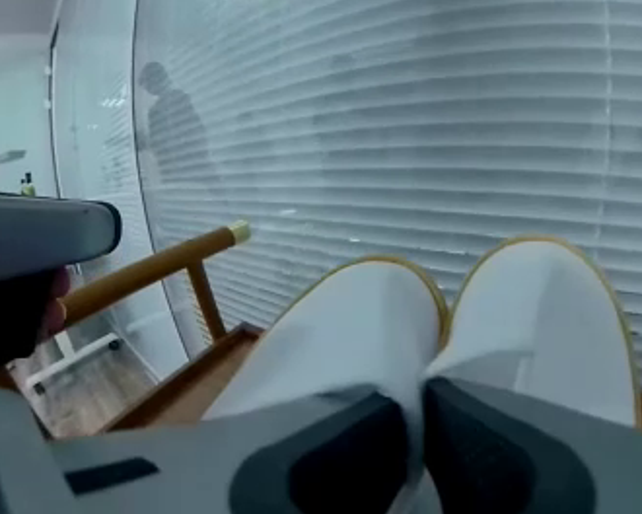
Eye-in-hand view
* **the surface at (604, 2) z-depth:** 11 cm.
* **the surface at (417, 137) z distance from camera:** 27 cm.
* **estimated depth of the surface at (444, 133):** 25 cm.
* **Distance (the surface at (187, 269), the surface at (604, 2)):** 50 cm.
